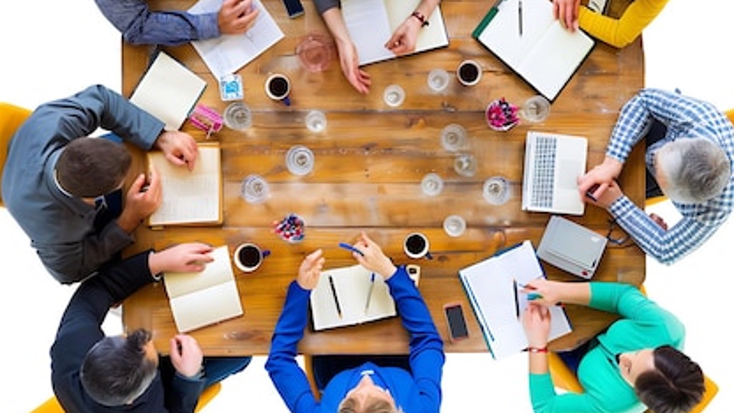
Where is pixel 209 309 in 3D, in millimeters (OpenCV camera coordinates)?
(-493, 322, 2482)

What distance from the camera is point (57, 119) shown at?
2.29 m

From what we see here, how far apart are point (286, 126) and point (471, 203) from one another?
2.11ft

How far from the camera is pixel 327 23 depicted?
248cm

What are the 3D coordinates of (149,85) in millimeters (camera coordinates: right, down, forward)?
(-694, -385, 2497)

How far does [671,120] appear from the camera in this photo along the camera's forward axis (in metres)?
2.40

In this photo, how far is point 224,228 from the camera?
2.50m

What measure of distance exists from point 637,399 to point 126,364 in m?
1.49

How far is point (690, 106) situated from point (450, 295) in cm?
94

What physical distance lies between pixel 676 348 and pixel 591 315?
281 mm

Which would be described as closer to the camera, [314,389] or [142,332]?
[142,332]

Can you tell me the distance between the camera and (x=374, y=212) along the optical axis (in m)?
2.51

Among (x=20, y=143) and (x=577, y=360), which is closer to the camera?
(x=20, y=143)

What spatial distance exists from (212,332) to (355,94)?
2.88ft

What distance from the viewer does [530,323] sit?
97.6 inches

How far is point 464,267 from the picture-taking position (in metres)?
2.51

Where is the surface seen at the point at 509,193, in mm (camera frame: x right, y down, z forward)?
(457, -43, 2519)

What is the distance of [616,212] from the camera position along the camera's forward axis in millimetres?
2464

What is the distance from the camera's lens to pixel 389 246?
2.51 metres

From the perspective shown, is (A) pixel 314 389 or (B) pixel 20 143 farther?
(A) pixel 314 389

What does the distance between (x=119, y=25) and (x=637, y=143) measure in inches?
66.2
